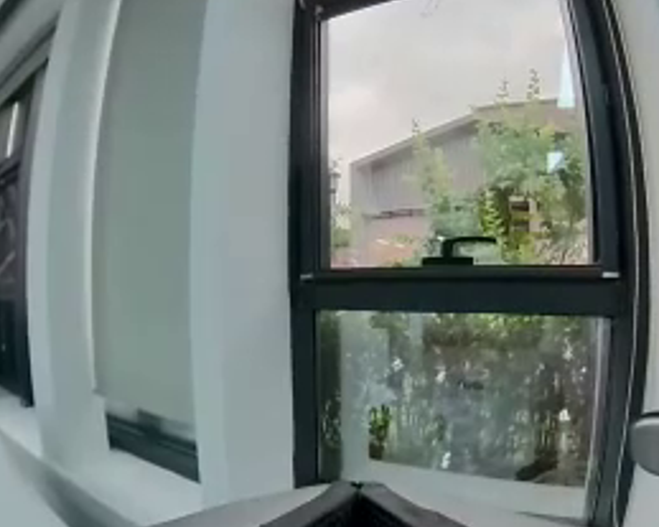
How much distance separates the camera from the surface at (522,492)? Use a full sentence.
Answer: From where the picture was taken, the surface at (522,492) is about 793mm away.
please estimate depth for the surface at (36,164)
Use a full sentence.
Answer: From where the picture was taken, the surface at (36,164) is about 1296mm away.
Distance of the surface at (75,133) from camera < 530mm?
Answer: no
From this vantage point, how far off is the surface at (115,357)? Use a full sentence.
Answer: The camera is separated from the surface at (115,357) by 1230mm.
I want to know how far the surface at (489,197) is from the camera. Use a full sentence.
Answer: The camera is separated from the surface at (489,197) by 819mm.
